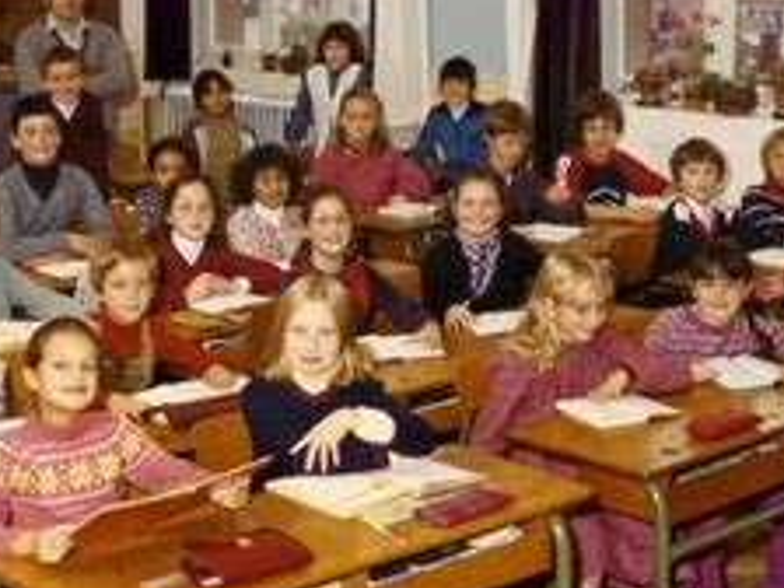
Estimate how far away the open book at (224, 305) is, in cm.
579.9
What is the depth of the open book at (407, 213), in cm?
747.5
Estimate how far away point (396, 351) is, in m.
5.156
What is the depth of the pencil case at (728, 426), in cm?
425.4
